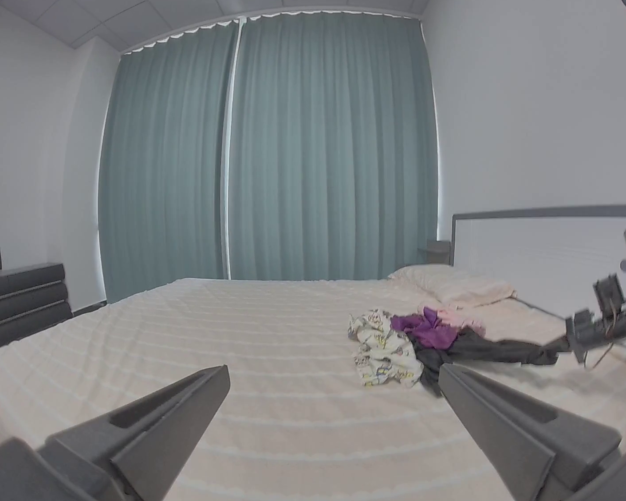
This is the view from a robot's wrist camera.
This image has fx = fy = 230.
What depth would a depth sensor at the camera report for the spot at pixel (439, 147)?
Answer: Around 1.67 meters.
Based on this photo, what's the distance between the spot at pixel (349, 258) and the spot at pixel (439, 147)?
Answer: Around 1.23 meters.
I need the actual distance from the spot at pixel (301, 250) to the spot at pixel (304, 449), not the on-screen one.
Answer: Around 1.61 meters.
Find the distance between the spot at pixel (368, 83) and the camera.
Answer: Around 1.70 meters.
